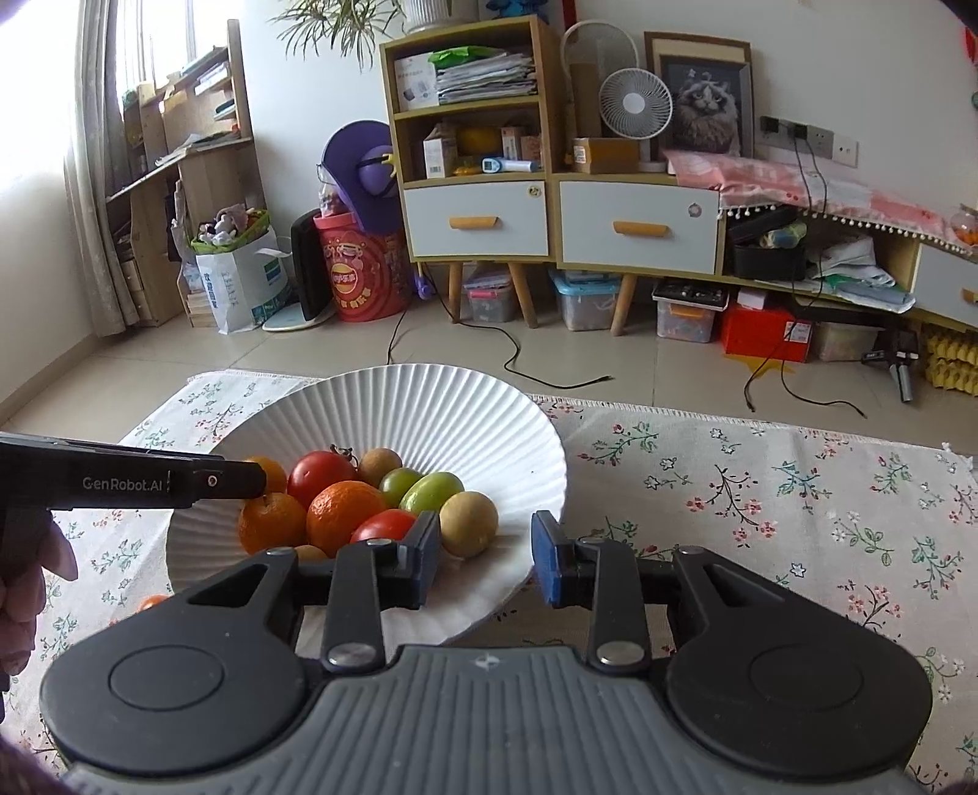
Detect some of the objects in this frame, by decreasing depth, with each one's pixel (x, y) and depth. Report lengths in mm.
white shopping bag: [246, 285], 1339 mm
red bucket: [370, 274], 1255 mm
clear plastic storage box: [491, 295], 1160 mm
clear plastic storage box: [590, 305], 1088 mm
purple hat: [352, 156], 1055 mm
clear plastic storage box: [675, 320], 1021 mm
red box: [774, 333], 903 mm
white electric fan: [605, 45], 834 mm
white electric fan: [635, 103], 826 mm
framed cat picture: [709, 81], 810 mm
white fluted plate: [478, 427], 254 mm
brown round fruit: [375, 463], 237 mm
red tomato: [318, 470], 223 mm
green fruit: [393, 486], 220 mm
brown round fruit: [276, 477], 220 mm
green fruit: [433, 490], 203 mm
brown round fruit: [272, 520], 190 mm
green fruit: [469, 521], 181 mm
red tomato: [392, 524], 171 mm

